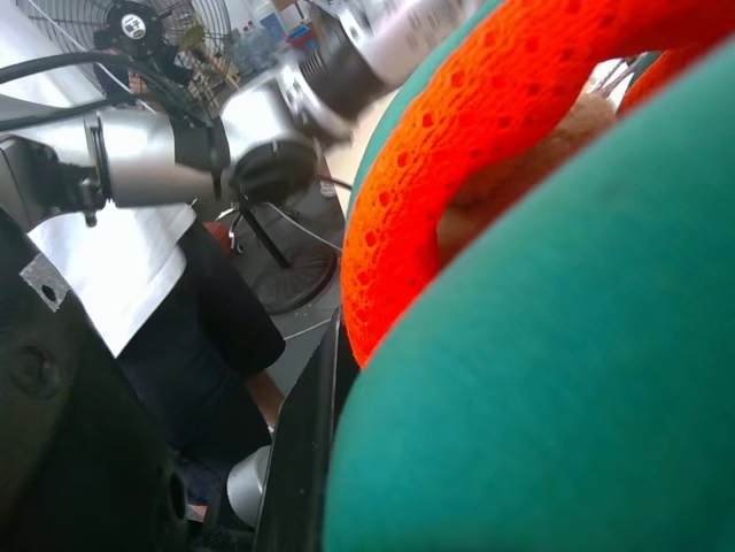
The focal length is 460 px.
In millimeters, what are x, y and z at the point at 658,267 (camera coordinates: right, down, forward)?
(32, -1, 48)

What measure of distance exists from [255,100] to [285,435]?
0.278 m

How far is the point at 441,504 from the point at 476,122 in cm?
4.7

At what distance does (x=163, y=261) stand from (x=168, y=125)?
1.044 ft

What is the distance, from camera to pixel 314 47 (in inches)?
11.01

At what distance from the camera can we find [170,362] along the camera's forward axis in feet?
2.022

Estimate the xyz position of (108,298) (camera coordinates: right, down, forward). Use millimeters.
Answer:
(-307, 28, 546)

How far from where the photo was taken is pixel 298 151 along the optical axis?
305 mm

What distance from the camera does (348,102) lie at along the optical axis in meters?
0.294

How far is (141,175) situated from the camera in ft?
0.958

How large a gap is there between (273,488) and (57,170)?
11.26 inches

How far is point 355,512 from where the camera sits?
2.14 inches

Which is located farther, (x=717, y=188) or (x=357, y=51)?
(x=357, y=51)

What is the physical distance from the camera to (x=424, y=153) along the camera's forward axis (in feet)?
0.195

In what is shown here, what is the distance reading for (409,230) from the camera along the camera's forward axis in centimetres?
6.2

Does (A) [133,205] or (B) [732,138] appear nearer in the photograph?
(B) [732,138]

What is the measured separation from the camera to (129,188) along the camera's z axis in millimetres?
293

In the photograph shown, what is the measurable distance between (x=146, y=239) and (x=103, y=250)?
4.9cm

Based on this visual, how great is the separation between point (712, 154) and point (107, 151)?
312 millimetres

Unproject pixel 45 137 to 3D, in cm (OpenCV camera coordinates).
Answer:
(-18.9, -8.2, 26.7)

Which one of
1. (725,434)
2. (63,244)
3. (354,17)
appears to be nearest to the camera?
(725,434)

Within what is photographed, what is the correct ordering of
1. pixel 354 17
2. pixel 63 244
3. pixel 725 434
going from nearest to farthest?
pixel 725 434
pixel 354 17
pixel 63 244
